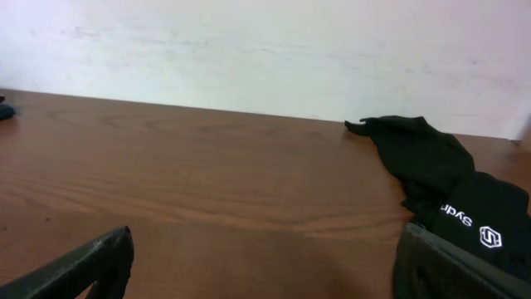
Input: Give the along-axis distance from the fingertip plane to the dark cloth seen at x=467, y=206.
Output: ~18.1 cm
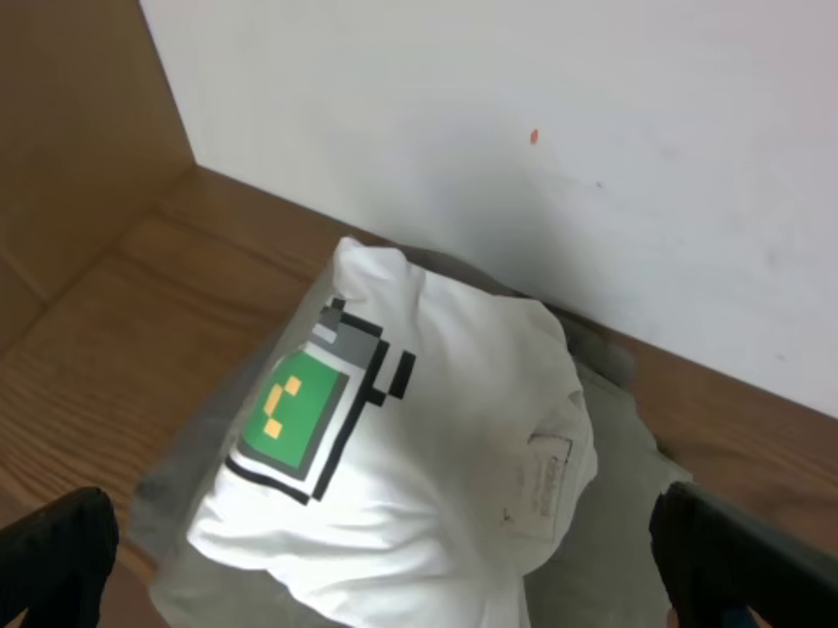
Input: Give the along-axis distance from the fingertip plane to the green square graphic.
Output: ~18.3 cm
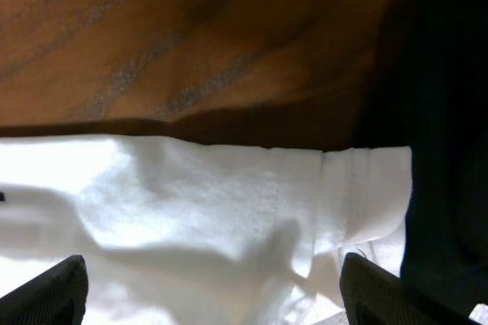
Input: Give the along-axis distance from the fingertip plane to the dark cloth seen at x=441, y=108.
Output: ~4.3 cm
